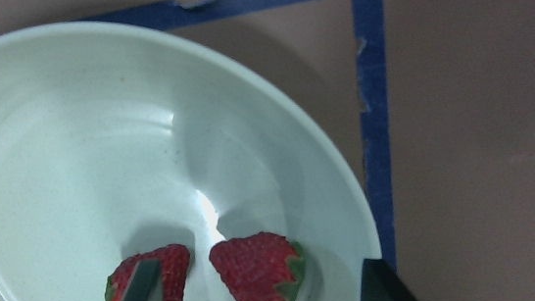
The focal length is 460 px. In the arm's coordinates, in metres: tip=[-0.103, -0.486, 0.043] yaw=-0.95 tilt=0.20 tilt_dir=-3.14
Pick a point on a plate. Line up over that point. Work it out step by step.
Plate: at (74, 147)
Where the gripper would land: (264, 261)
Error right in the image ≈ -0.074 m
Error up in the image ≈ 0.041 m
Image right, in the arm's axes = (cos(yaw), sin(yaw)) = (cos(-0.95), sin(-0.95)) = (0.582, -0.813)
Image up, in the arm's axes = (-sin(yaw), cos(yaw)) = (0.813, 0.582)
Move = error right * image right + error up * image up = -0.074 * (0.582, -0.813) + 0.041 * (0.813, 0.582) = (-0.010, 0.084) m
Goal = tip + move = (-0.103, -0.486) + (-0.010, 0.084) = (-0.113, -0.402) m
Distance to move = sqrt((-0.010)^2 + 0.084^2) = 0.085 m
Lined up before the move (within 0.02 m)? 0.085 >= 0.02, so no
